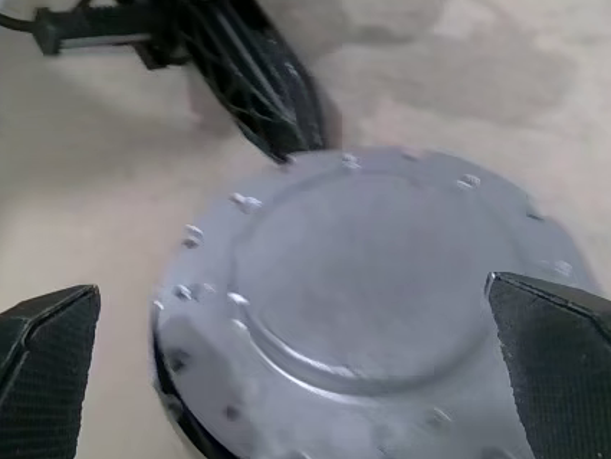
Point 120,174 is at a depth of 207 millimeters.
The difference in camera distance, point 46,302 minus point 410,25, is -171 millimeters.
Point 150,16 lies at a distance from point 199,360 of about 134 millimeters.
